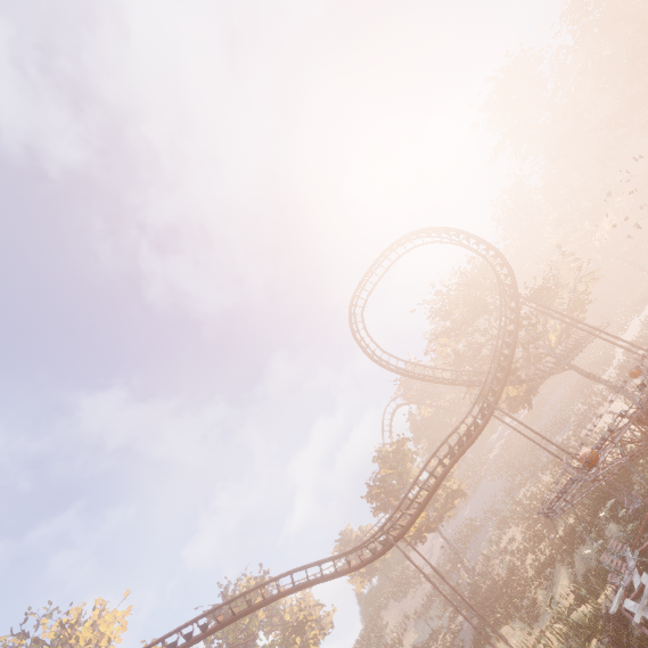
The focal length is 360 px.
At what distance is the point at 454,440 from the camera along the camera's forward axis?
70.4m

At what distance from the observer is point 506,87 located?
6303cm

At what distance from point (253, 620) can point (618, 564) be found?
146 ft

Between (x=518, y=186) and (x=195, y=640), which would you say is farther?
(x=518, y=186)

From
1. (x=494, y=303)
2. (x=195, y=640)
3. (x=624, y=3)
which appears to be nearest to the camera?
(x=195, y=640)

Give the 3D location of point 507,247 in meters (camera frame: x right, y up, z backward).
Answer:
(31.19, 13.03, -61.88)

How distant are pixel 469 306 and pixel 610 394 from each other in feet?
64.7

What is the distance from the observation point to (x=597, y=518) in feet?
74.1

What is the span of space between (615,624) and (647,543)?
10.4 feet

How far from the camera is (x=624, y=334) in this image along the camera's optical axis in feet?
174

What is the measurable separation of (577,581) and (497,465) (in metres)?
42.0

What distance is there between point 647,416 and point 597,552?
16.9 m

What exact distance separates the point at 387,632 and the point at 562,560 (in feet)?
114

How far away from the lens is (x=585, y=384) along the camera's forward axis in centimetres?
4989

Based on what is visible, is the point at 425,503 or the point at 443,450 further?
the point at 443,450

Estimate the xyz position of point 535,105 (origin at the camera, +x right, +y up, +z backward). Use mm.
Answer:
(36488, 37702, -62594)

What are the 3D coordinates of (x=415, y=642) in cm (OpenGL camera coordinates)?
(1033, -3609, -4135)

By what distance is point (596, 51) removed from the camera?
52678mm

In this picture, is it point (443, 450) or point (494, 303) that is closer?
point (494, 303)

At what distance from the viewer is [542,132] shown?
70460 mm

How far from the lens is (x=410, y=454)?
43.1 m

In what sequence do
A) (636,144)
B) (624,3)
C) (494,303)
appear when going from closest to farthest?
1. (494,303)
2. (624,3)
3. (636,144)

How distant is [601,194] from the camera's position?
55377 mm
